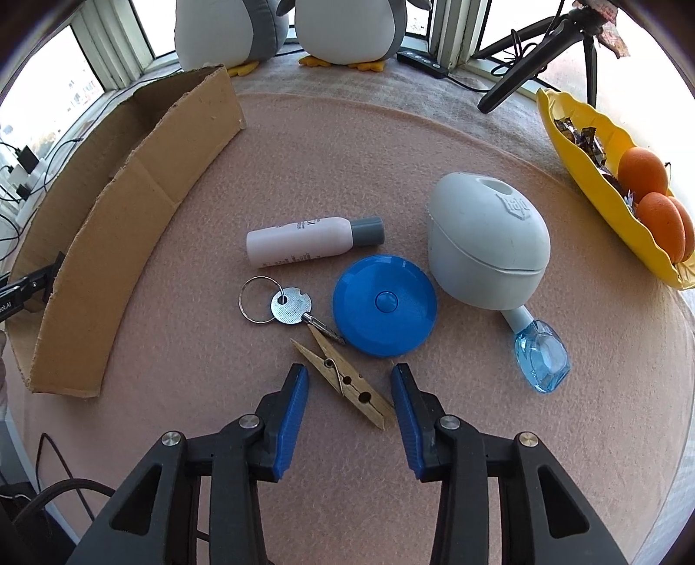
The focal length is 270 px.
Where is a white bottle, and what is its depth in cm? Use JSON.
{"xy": [304, 240], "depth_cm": 12.9}
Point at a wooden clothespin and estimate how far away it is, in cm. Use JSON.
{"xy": [348, 383], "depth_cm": 12.1}
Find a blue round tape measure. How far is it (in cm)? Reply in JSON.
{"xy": [384, 304], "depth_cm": 12.2}
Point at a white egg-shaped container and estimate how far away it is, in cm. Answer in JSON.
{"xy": [487, 237], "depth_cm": 8.8}
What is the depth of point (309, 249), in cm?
13.1
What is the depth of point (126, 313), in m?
0.14
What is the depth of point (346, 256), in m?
0.14
